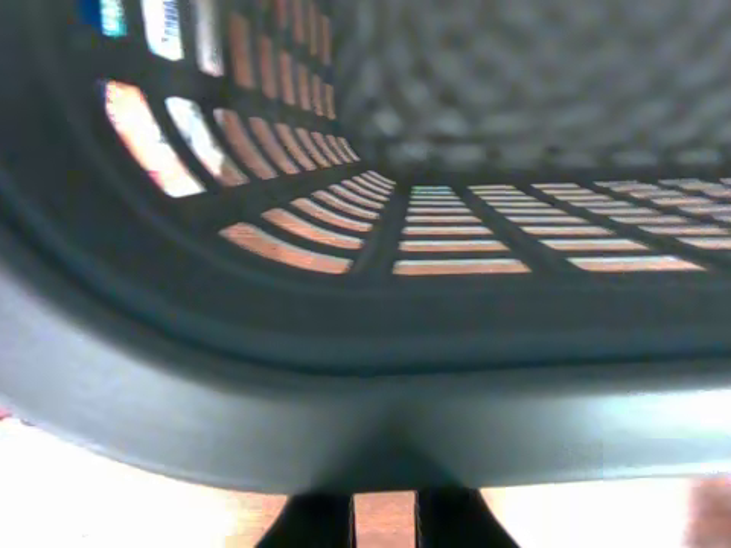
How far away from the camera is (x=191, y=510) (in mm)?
386

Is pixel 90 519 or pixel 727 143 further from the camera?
pixel 90 519

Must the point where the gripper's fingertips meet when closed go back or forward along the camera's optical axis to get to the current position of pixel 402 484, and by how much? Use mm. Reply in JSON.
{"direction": "back", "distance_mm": 26}

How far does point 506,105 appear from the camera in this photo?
29.0cm

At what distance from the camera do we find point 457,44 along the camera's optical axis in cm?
28.8

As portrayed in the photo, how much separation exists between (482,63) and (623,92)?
87 millimetres

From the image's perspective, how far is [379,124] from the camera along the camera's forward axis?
299mm

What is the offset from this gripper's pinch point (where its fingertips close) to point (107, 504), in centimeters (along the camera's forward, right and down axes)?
(29.7, -20.3, 14.2)

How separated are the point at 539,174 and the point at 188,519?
0.358m

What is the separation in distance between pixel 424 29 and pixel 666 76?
0.483ft

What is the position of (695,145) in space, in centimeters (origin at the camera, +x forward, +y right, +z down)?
(28.3, 20.1, -7.9)

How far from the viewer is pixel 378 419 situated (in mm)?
65

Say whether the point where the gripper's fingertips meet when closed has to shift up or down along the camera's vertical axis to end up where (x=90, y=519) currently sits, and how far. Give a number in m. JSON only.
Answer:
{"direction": "down", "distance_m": 0.155}

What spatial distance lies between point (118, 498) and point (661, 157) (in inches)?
17.81

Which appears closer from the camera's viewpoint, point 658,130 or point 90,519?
point 658,130

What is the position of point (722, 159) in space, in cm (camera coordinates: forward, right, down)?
(28.2, 21.9, -7.1)

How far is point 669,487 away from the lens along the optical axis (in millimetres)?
348

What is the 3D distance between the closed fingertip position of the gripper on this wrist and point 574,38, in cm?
27.9

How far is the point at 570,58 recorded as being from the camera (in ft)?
0.927

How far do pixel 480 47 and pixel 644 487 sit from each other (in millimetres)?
332

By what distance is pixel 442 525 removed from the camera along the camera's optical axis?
62 mm

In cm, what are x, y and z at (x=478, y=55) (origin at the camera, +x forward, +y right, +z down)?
(28.7, 6.8, -12.9)

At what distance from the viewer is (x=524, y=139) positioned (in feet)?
0.959

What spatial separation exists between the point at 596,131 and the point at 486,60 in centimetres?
7.9

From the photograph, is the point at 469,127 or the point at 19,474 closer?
the point at 469,127
